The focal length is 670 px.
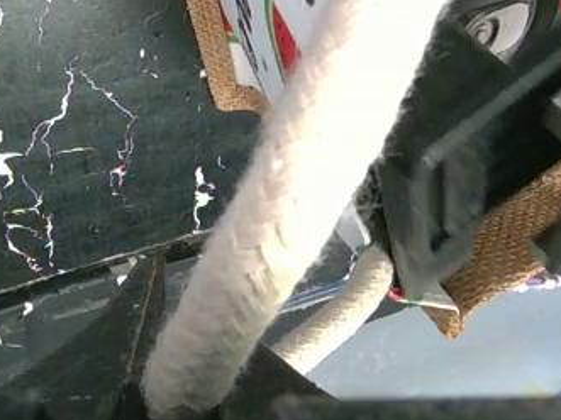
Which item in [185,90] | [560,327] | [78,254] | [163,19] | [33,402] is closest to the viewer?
[33,402]

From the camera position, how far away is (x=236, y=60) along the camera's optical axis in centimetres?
29.0

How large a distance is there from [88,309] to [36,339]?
1.30 inches

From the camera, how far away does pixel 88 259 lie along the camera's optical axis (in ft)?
1.08

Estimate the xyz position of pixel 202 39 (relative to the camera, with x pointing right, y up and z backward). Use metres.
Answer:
(-0.033, 0.072, -0.279)

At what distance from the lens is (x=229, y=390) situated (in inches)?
2.94

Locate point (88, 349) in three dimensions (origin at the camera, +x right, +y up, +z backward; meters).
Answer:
(-0.027, -0.019, -0.090)

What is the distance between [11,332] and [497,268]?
0.24 m

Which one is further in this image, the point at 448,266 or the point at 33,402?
the point at 448,266

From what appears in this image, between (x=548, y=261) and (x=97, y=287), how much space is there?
0.782 ft

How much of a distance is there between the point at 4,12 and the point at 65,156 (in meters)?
0.07

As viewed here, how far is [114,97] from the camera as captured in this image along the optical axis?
0.907 ft

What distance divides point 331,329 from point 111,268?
210 mm

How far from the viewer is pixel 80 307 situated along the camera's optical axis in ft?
1.15

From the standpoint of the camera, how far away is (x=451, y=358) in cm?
64.3

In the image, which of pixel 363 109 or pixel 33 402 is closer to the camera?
pixel 33 402

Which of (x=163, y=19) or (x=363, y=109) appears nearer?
(x=363, y=109)

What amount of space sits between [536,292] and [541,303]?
3.1cm

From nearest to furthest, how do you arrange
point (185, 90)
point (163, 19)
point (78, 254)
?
1. point (163, 19)
2. point (185, 90)
3. point (78, 254)

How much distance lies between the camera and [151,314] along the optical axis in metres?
0.11

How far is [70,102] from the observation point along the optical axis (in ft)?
0.87

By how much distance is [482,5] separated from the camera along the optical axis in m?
0.18

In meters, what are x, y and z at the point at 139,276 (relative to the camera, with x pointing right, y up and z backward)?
(-0.028, -0.013, -0.129)
